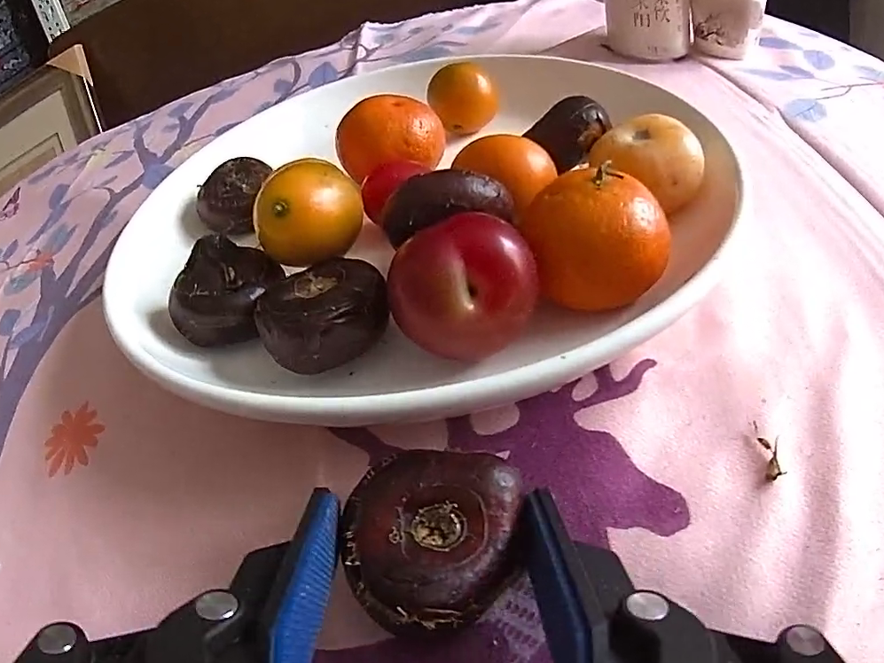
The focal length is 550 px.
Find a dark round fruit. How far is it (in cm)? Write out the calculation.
Position in the image: (429, 519)
Edges: (342, 540), (511, 545)
Size in the image = √((511 − 342)² + (545 − 540)²) = 169 px
Physical size ≈ 3.7 cm
Distance from the camera = focal length × physical size ÷ size in the image = 550 × 3.7 ÷ 169 = 12.0 cm
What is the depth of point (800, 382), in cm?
14.0
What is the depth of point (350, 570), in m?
0.113
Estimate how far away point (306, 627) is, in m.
0.086
